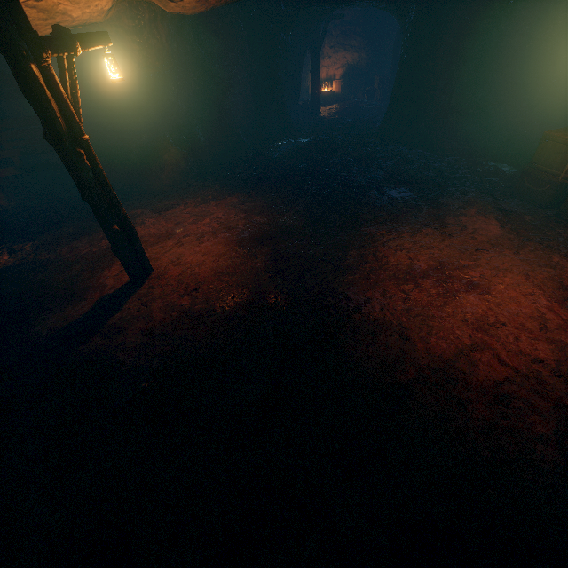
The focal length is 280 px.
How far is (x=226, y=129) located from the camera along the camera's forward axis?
11789mm

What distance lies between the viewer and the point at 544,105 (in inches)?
363

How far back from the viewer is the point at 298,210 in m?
8.27

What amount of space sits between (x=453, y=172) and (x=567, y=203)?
353 centimetres

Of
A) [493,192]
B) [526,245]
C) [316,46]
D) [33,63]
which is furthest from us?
[316,46]

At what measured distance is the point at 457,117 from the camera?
35.1ft

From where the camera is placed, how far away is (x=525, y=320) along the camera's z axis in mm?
4906

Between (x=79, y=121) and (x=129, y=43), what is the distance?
542cm

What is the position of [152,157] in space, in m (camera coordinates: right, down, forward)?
(-4.74, -4.55, 10.22)

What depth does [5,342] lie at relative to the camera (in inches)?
215

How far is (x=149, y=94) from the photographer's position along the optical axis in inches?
402

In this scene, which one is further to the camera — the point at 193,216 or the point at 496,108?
the point at 496,108

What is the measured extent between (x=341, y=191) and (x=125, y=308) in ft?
22.1

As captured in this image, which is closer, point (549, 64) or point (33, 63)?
point (33, 63)

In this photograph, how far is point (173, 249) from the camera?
7.31 meters

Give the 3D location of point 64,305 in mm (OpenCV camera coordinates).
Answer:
(-4722, 467, 6105)

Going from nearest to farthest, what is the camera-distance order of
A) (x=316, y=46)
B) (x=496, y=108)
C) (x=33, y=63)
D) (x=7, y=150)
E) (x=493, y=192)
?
(x=33, y=63)
(x=493, y=192)
(x=7, y=150)
(x=496, y=108)
(x=316, y=46)

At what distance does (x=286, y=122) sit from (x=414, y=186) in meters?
7.70

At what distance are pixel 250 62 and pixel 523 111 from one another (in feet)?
34.1

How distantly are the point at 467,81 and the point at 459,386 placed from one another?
35.5ft

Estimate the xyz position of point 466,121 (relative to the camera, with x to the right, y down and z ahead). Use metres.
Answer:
(6.90, -6.16, 10.74)

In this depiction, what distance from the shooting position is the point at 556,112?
892 cm

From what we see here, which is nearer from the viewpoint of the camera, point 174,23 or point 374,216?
point 374,216
